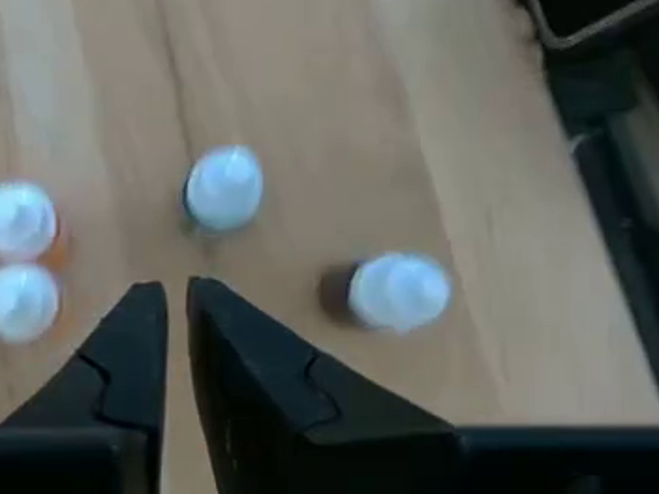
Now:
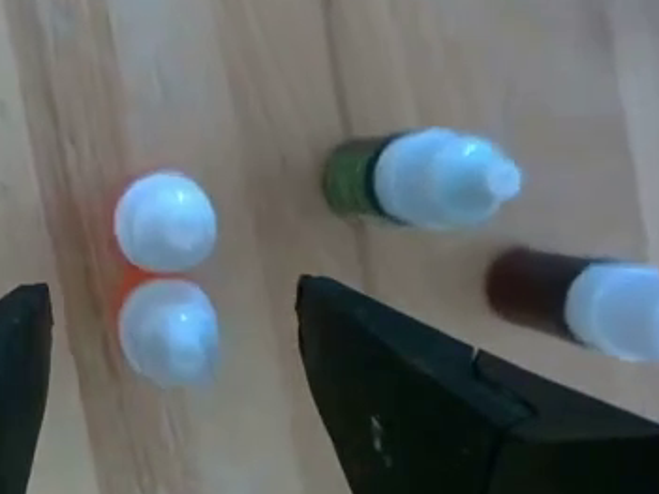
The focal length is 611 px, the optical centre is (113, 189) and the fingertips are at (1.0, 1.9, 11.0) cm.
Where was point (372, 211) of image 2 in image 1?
[192, 221]
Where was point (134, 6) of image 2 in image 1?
[30, 86]
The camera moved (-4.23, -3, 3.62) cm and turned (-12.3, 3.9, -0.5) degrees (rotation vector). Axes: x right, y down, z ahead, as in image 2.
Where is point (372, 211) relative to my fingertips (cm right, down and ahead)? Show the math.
Match in image 1: (192, 221)
Lens distortion: small
With the camera's turn undone = (192, 221) rotated by (12.3, -3.9, 0.5) degrees = (151, 90)
Shift in x = 151 - 372 = -221 px
Pixels from centre = 151 - 113 = 38 px
Depth = (focal length * move right - pixels from centre * move ahead) / shift = (611 * (-4.23) - 38 * 3.62) / (-221) = (-2584.53 - 137.56) / (-221) = -2722.09 / (-221) = 12.3 cm
Right of the camera = (x - centre x) * depth / focal length = (372 - 113) * 12.3 / 611 = 5.2 cm
Down from the camera = (y - centre y) * depth / focal length = (211 - 189) * 12.3 / 611 = 0.4 cm
From the fingertips = (right, down, depth) - fingertips = (5.2, 0.4, 12.3) - (1.0, 1.9, 11.0) = (4.2, -1.5, 1.3) cm
If I closed now, would that point be between the fingertips? no
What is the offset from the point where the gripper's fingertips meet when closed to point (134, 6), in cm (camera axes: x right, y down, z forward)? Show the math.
Match in image 1: (30, 86)
Lens distortion: small
With the camera's turn undone = (30, 86) rotated by (12.3, -3.9, 0.5) degrees = (-18, -59)
Shift in x = -18 - 134 = -152 px
Pixels from centre = -18 - 113 = -131 px
Depth = (focal length * move right - pixels from centre * move ahead) / shift = (611 * (-4.23) - (-131) * 3.62) / (-152) = (-2584.53 - (-474.22)) / (-152) = -2110.31 / (-152) = 13.9 cm
Right of the camera = (x - centre x) * depth / focal length = (134 - 113) * 13.9 / 611 = 0.5 cm
Down from the camera = (y - centre y) * depth / focal length = (6 - 189) * 13.9 / 611 = -4.2 cm
From the fingertips = (right, down, depth) - fingertips = (0.5, -4.2, 13.9) - (1.0, 1.9, 11.0) = (-0.5, -6.1, 2.9) cm
If I closed now, would that point be between the fingertips? no
